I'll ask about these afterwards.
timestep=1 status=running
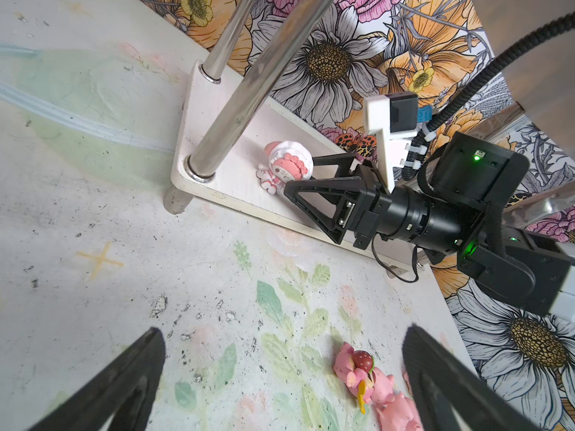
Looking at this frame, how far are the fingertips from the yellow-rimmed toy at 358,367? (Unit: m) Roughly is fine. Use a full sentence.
The yellow-rimmed toy at 358,367 is located 0.25 m from the end effector's fingertips.
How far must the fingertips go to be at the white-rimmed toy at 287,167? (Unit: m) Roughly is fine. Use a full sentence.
The Euclidean distance from the gripper fingertips to the white-rimmed toy at 287,167 is 0.19 m.
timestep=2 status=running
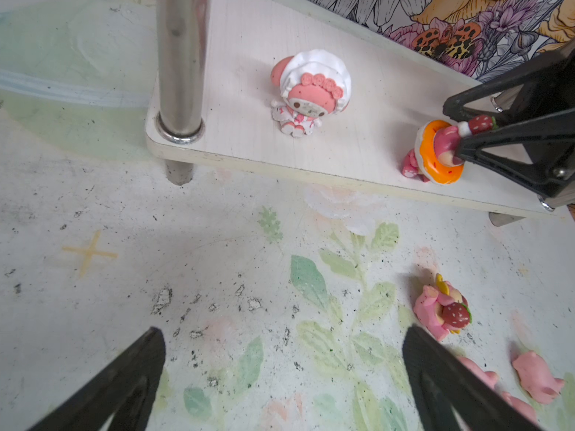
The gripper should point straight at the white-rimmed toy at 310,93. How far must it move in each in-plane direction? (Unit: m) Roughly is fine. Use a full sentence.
The in-plane displacement between the gripper axis and the white-rimmed toy at 310,93 amounts to 0.02 m right and 0.07 m up.
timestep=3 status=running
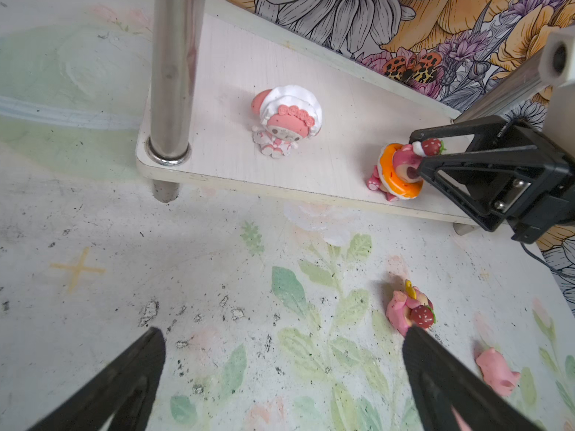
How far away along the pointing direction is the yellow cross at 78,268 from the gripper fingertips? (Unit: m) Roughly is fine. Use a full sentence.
The axial distance from the jaws to the yellow cross at 78,268 is 0.09 m.
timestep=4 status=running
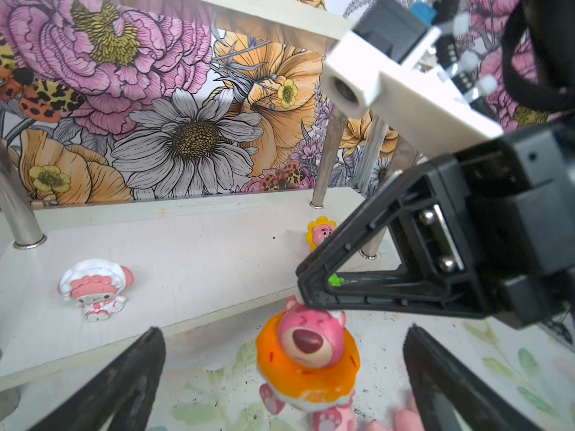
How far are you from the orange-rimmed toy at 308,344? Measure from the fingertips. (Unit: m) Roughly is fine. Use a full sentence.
From the end effector fingertips to the orange-rimmed toy at 308,344 it is 0.03 m.
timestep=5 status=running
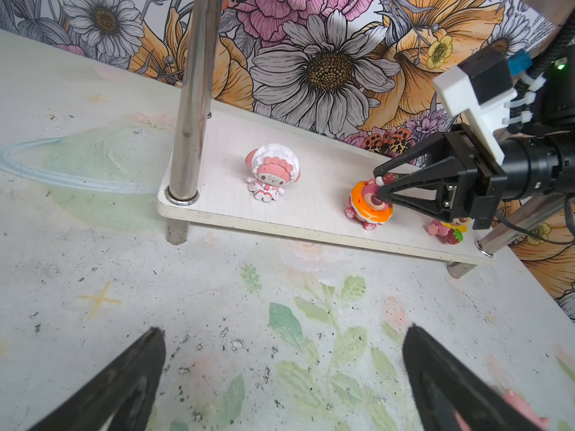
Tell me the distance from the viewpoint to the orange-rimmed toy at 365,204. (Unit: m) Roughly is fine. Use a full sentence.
The distance between the lens and the orange-rimmed toy at 365,204 is 0.30 m.
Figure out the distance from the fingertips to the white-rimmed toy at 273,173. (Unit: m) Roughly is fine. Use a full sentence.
Right now, the white-rimmed toy at 273,173 is 0.17 m from the gripper tips.
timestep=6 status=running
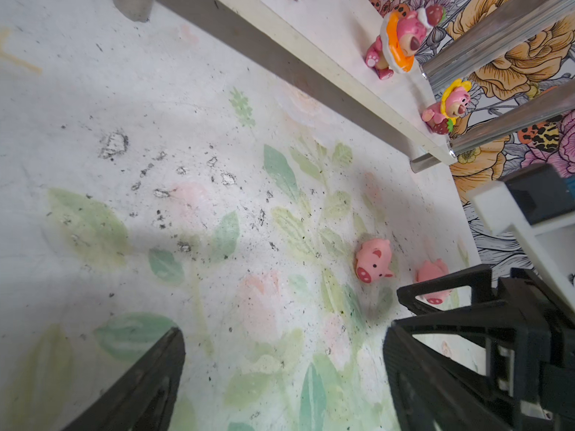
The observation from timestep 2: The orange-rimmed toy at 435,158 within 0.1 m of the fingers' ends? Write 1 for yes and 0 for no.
0
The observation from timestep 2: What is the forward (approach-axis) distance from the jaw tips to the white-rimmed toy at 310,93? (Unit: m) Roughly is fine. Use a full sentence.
Projected onto the approach axis, the distance from the fingertips to the white-rimmed toy at 310,93 comes to 0.12 m.
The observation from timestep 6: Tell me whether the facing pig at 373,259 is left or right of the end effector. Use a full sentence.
Relative to my fingers, the facing pig at 373,259 is on my right.
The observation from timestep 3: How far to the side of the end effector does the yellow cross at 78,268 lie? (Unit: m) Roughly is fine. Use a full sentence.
Compared with the fingertips, the yellow cross at 78,268 sits off to the side by 0.15 m left.
